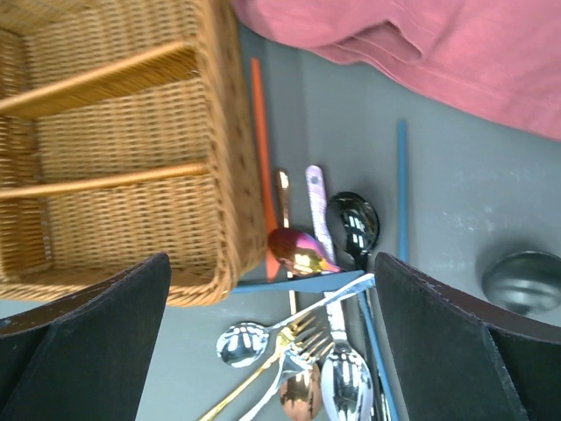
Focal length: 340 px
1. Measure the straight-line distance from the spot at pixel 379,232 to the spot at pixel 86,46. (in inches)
Roughly 13.3 inches in a straight line.
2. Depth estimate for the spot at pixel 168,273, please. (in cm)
The camera is 14.6 centimeters from the spot at pixel 168,273.
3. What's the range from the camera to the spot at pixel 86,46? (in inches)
Somewhere near 13.5 inches.
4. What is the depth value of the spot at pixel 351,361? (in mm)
The depth is 274 millimeters.
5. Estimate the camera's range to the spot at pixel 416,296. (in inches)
4.2 inches from the camera.
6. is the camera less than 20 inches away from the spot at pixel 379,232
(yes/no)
Yes.
